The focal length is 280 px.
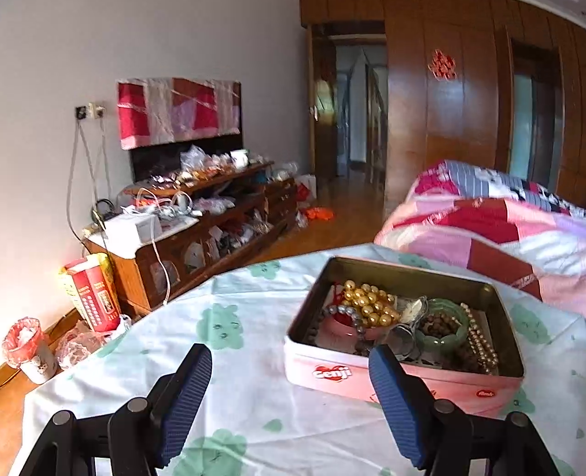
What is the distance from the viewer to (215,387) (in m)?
0.203

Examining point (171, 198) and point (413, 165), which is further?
point (413, 165)

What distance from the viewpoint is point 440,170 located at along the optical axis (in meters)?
1.404

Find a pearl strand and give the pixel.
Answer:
(478,341)

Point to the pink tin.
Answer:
(447,389)

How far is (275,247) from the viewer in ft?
6.135

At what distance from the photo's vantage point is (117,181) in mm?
1251

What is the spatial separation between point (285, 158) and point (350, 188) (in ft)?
3.754

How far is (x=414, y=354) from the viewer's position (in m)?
0.223

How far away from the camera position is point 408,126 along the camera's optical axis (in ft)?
8.823

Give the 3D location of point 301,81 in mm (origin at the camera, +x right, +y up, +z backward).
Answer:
(92, 1752, -2800)

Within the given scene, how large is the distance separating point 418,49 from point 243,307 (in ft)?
10.457

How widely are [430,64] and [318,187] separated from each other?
6.520 ft

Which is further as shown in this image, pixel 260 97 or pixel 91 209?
pixel 260 97

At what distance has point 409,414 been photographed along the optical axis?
64 millimetres

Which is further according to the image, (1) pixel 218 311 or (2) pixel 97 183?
(2) pixel 97 183

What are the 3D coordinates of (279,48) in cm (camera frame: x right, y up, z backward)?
(-12.5, 190.9, -235.8)

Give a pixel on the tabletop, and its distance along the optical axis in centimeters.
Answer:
[239,417], 17.8 centimeters

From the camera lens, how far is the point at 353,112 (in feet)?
12.606

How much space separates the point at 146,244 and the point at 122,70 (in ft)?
3.336
